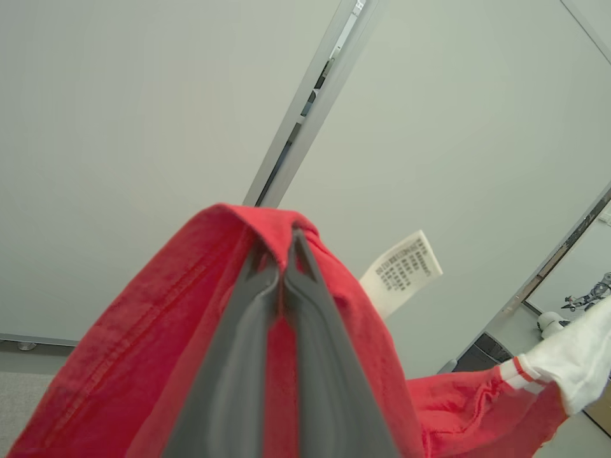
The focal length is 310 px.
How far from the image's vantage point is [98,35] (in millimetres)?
426

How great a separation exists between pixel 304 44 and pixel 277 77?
7.4 cm

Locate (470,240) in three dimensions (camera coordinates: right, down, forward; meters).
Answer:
(0.504, 0.033, 1.017)

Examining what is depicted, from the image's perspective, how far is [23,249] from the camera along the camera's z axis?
0.54 meters

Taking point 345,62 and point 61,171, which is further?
point 345,62

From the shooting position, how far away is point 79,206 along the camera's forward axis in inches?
21.38

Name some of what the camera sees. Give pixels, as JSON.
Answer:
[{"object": "garment", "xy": [149, 356]}, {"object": "white care label", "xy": [400, 270]}]

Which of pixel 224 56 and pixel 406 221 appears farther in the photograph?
pixel 406 221

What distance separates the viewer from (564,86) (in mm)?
837

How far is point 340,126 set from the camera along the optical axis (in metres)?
0.66

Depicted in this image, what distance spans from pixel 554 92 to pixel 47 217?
1.22 m

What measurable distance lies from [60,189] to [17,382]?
0.34 metres

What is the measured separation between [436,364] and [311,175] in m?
1.04

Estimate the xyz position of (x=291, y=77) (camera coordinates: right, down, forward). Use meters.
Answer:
(-0.025, -0.286, 0.579)

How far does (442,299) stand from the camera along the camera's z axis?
1.11m

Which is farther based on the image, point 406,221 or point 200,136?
point 406,221

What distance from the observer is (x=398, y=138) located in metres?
0.73

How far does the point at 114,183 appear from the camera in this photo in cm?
54.9
